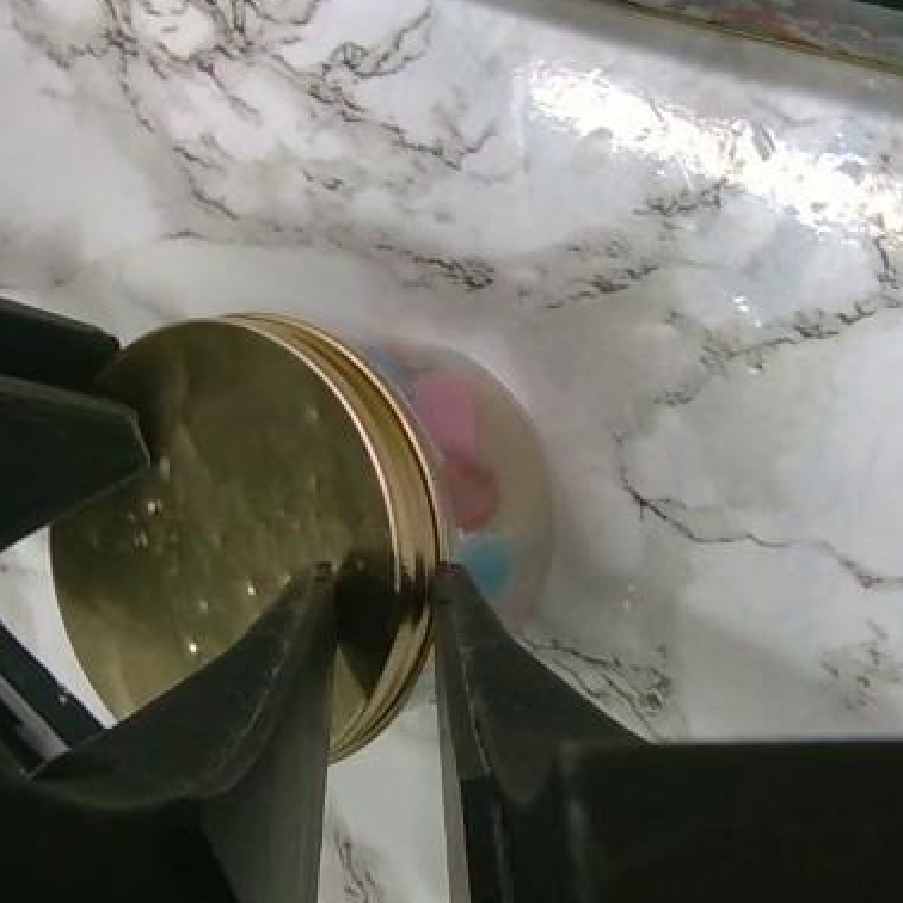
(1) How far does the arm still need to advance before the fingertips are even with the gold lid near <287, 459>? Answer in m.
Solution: About 0.017 m
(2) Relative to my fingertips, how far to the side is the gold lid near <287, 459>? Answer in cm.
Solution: 1.6 cm left
